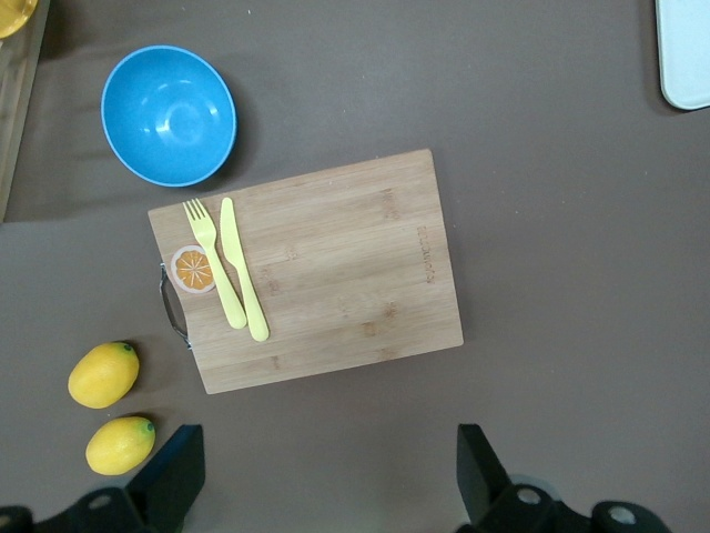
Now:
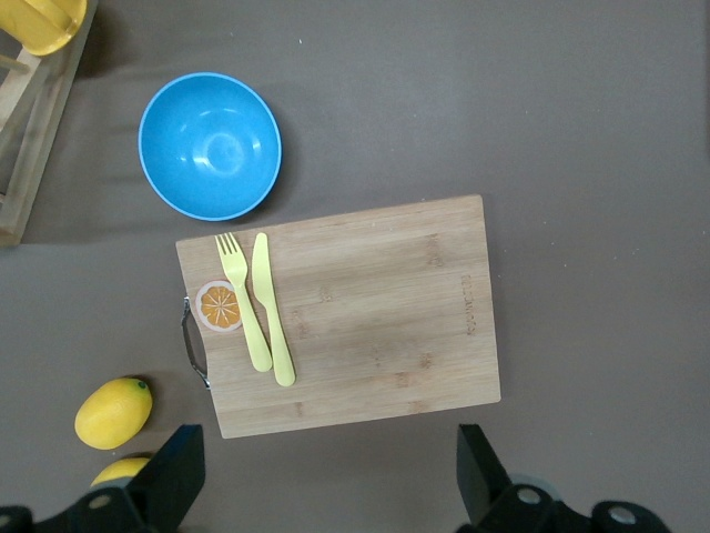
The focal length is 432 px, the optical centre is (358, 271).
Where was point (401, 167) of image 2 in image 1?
[353, 127]
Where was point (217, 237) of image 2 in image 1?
[186, 204]
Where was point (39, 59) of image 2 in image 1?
[1, 42]
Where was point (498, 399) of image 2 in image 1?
[461, 342]
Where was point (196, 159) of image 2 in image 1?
[159, 130]
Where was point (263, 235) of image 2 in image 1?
[228, 200]
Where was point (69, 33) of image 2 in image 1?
[25, 15]
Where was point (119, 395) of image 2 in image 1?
[106, 357]
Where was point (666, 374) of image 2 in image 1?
[618, 311]
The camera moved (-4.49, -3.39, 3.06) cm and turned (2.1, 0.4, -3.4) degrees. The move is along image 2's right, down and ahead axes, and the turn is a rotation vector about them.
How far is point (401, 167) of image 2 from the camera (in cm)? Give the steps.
Same point in image 1: (353, 127)
Lens distortion: small
Corrected for the turn = (353, 127) rotated by (-2.1, -0.4, 3.4) degrees = (358, 144)
Parallax in x = 358 - 401 = -43 px
Pixels from centre = 358 - 358 = 0 px
Depth = (focal length * move right - pixels from centre * move ahead) / parallax = (432 * (-4.49) - 0 * 3.06) / (-43) = (-1939.68 - 0) / (-43) = -1939.68 / (-43) = 45.1 cm
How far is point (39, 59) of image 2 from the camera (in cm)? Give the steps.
Same point in image 1: (1, 42)
Lens distortion: small
Corrected for the turn = (1, 42) rotated by (-2.1, -0.4, 3.4) degrees = (16, 40)
Parallax in x = 16 - 39 = -23 px
Pixels from centre = 16 - 358 = -342 px
Depth = (focal length * move right - pixels from centre * move ahead) / parallax = (432 * (-4.49) - (-342) * 3.06) / (-23) = (-1939.68 - (-1046.52)) / (-23) = -893.16 / (-23) = 38.8 cm
